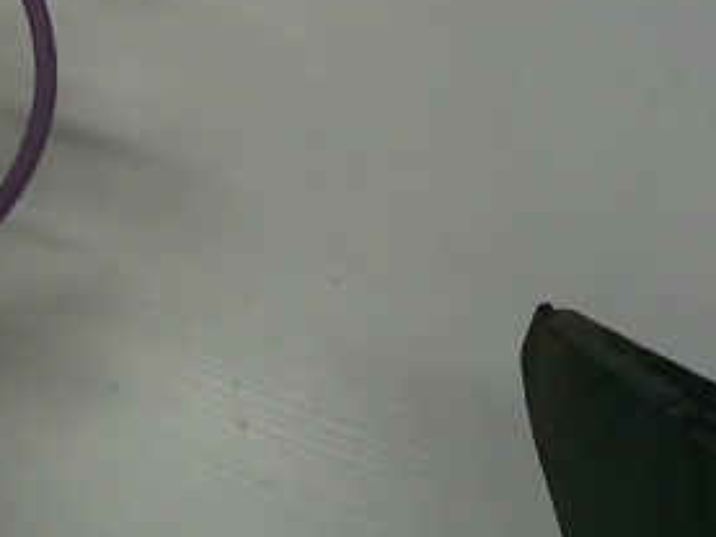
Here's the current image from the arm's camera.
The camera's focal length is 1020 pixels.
In this picture, how far from the camera is the spot at 298,104?
Answer: ~44 centimeters.
the depth at the spot at 246,187?
Answer: ~42 centimeters.
Let me check the distance from the spot at 332,416 to the spot at 156,233.
Answer: ~10 centimeters.
Estimate depth: the spot at 332,416.
Answer: ~39 centimeters.
If I drew a straight line from the spot at 298,104 to the spot at 523,14, how long would it be?
Answer: ~11 centimeters.
Checking: how far is the spot at 21,200 from my camera right now?
Answer: ~42 centimeters.
